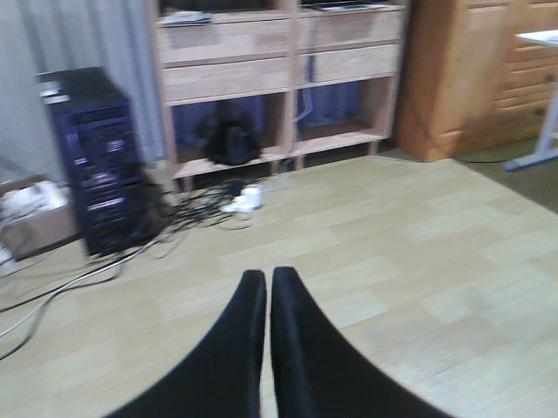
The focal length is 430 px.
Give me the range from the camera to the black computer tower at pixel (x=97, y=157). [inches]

The camera is 56.1in from the black computer tower at pixel (x=97, y=157).

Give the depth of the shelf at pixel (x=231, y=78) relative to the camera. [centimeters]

Roughly 174.7cm.

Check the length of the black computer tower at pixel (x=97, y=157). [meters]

0.745m.

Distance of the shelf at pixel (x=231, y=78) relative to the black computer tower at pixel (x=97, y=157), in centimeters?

~62.7cm

